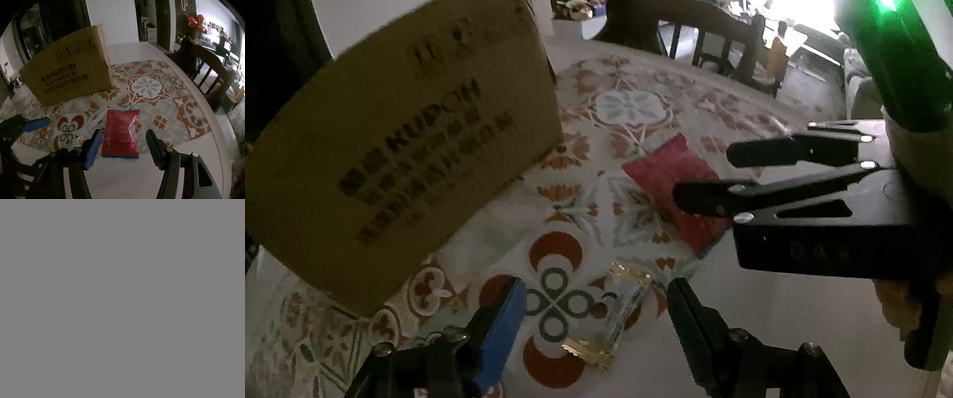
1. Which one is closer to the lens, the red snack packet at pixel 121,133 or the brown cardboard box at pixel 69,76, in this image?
The red snack packet
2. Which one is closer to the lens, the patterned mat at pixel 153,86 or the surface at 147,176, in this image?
The surface at 147,176
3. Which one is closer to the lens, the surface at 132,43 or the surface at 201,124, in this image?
The surface at 201,124
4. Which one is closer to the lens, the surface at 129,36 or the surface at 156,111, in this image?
The surface at 156,111
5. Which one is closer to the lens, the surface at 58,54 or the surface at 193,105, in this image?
The surface at 58,54
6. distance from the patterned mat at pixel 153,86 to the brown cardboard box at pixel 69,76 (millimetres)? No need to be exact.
190 mm
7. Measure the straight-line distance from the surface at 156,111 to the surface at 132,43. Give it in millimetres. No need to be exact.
477 mm
